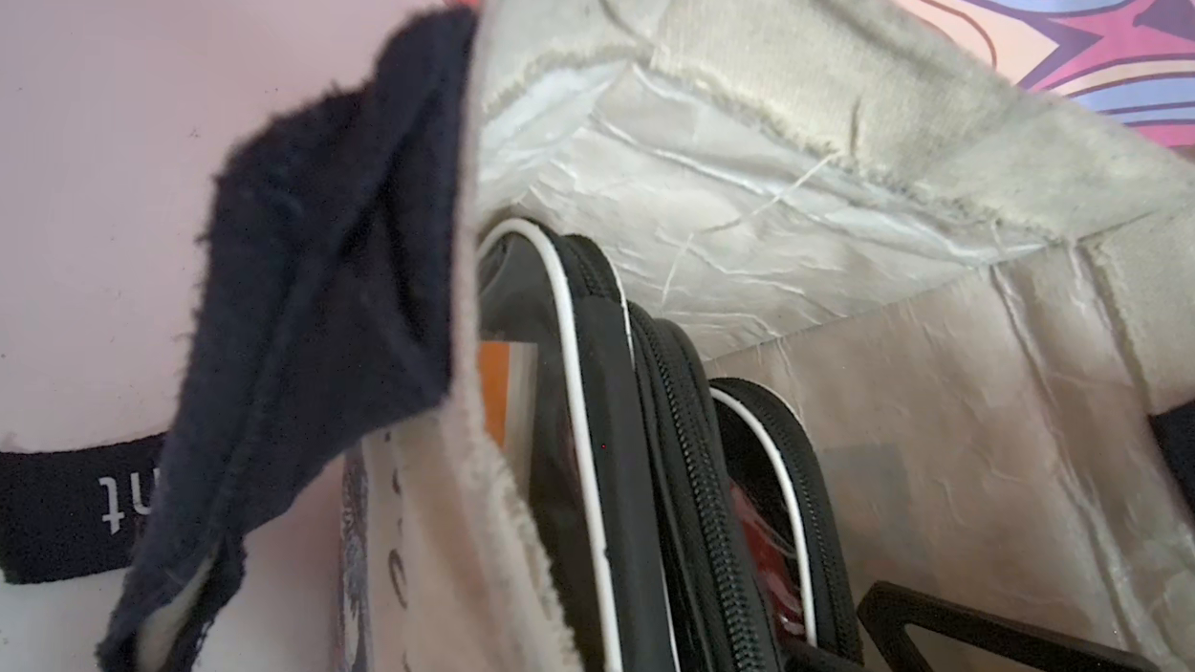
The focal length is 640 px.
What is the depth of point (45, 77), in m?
0.22
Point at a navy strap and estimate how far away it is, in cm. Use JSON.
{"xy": [73, 512], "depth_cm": 19.4}
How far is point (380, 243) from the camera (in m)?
0.07
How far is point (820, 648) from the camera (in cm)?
16.6
